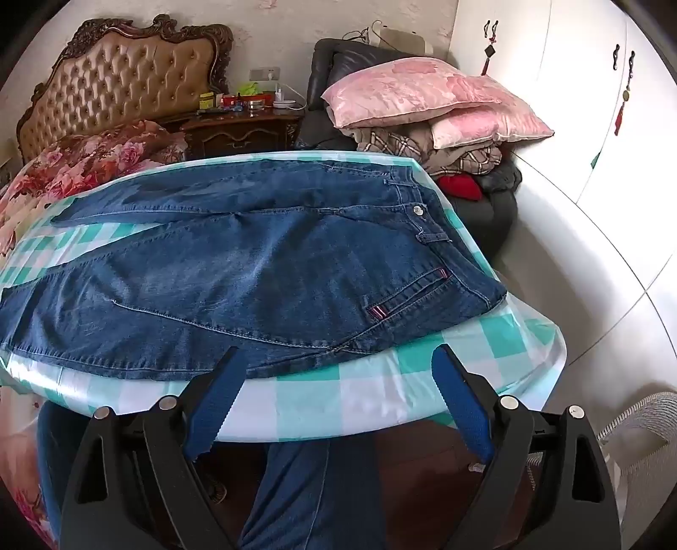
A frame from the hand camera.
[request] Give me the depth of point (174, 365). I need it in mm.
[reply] ~198 millimetres
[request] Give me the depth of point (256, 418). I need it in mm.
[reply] ~188 millimetres
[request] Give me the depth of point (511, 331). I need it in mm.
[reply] ~262 millimetres
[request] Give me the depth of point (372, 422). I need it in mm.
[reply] ~198 millimetres
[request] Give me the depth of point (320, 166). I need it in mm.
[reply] ~498 millimetres
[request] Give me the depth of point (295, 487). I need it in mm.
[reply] ~197 millimetres
